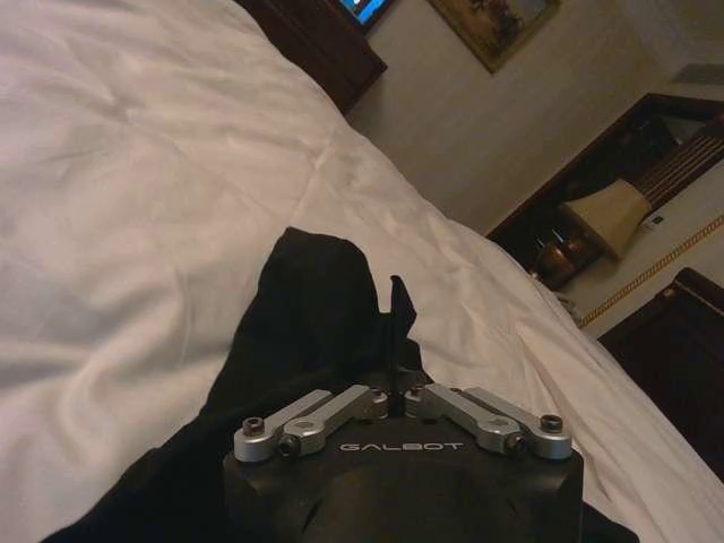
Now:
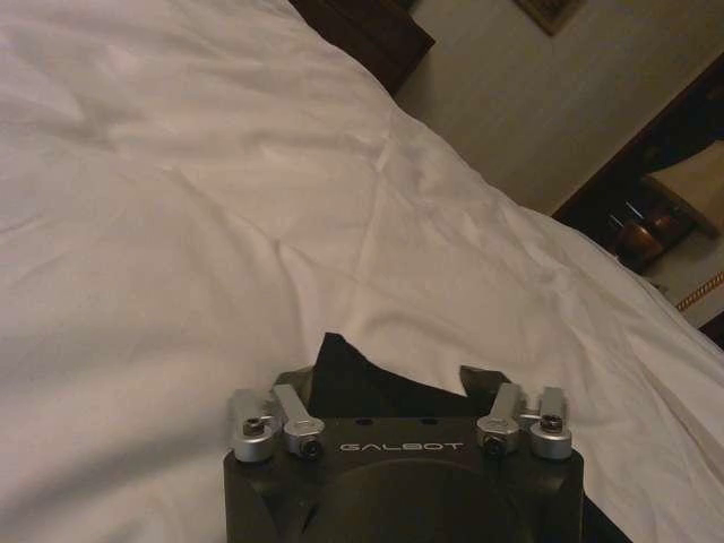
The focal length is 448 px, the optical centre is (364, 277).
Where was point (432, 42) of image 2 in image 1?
[385, 67]
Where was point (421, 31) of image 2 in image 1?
[375, 56]
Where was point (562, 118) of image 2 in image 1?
[499, 148]
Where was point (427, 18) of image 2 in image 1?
[381, 45]
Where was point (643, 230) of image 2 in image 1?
[558, 251]
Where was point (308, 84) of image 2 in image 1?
[264, 94]
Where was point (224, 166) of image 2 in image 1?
[200, 145]
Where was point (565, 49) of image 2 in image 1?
[503, 86]
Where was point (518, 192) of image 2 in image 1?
[457, 212]
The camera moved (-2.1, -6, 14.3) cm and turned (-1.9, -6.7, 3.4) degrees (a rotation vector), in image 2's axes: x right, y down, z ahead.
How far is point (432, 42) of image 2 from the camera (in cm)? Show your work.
Same point in image 1: (385, 67)
Lens distortion: small
With the camera's turn undone = (385, 67) rotated by (1.9, 6.7, -3.4) degrees = (425, 44)
Disparity in x = 425 - 432 = -7 px, too small to triangulate
Estimated depth ≈ 254.2 cm
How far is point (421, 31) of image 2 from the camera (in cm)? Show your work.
Same point in image 1: (375, 56)
Lens distortion: small
With the camera's turn undone = (375, 56) rotated by (1.9, 6.7, -3.4) degrees = (414, 33)
Disparity in x = 414 - 421 = -7 px, too small to triangulate
Estimated depth ≈ 249.8 cm
